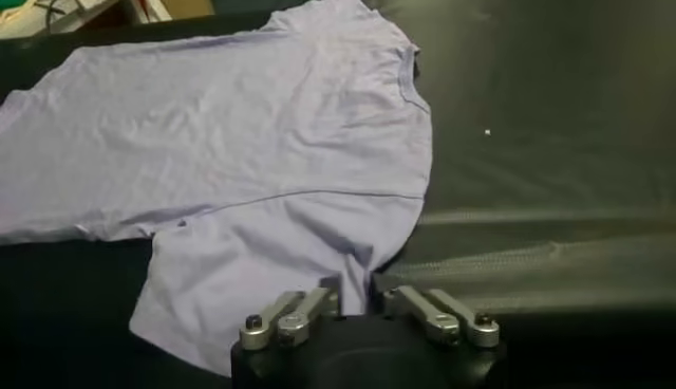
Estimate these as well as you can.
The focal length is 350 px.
1. For this photo, is the spot at column 432, row 143 or the spot at column 327, row 36 closer to the camera?
spot at column 432, row 143
2. In three-dimensional space, how far apart are the spot at column 327, row 36 and the spot at column 293, row 24? In inches, please.
2.7
3. If you stretched a string from the spot at column 200, row 299 straight to the spot at column 123, row 45, how long would it be? In inches, please.
18.4
4. depth of the spot at column 30, row 110
In inches, please.
17.2
5. Give me the range from the camera to the spot at column 293, row 24. In inches, please.
19.2
6. Which is farther away in this picture, the spot at column 123, row 45 or the spot at column 200, row 299?
spot at column 123, row 45
7. Does the spot at column 451, row 240 fall at a range of less than 12 in from the camera? Answer yes or no.
Yes
8. Calculate the distance from the spot at column 432, row 143 to the spot at column 451, row 240. In inches, please.
4.0
